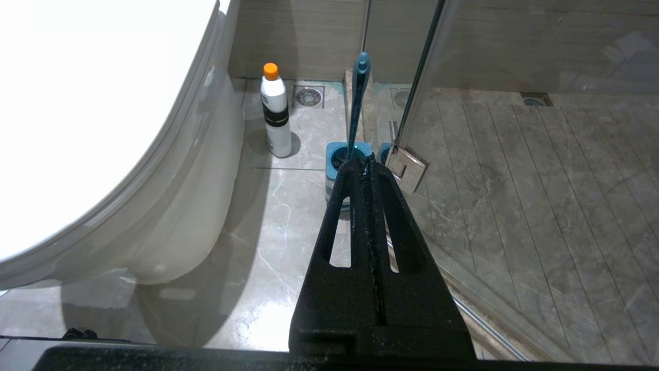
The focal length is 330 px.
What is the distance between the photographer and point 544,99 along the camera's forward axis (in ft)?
1.095

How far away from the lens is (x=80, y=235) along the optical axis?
34.3 centimetres

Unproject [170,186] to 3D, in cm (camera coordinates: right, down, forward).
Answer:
(-22.4, -0.1, 46.2)

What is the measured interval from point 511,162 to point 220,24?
19.80 inches

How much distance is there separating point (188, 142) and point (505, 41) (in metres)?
0.411

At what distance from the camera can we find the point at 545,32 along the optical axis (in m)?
0.296

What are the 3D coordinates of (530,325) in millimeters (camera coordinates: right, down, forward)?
(375, 258, 609)

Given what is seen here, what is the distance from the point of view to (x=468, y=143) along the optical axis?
42.7cm

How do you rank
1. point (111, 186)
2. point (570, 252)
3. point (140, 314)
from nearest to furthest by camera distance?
point (111, 186), point (570, 252), point (140, 314)

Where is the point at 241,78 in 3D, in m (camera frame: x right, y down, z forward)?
(-0.277, -0.341, 1.036)

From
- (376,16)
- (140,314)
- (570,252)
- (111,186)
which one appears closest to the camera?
(111,186)

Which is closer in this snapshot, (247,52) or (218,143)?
(218,143)

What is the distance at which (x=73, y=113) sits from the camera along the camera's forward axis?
0.399 metres

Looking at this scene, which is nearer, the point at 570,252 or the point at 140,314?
the point at 570,252

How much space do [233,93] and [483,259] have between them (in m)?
0.697

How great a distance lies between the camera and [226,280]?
27.97 inches

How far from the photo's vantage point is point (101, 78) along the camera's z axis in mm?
431

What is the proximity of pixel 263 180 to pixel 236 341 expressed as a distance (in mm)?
378

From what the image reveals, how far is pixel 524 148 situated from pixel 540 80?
86 millimetres

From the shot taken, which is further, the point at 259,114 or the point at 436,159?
the point at 259,114

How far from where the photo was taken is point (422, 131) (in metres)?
0.463

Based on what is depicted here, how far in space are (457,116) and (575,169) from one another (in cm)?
14.2

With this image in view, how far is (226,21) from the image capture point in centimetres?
56.8
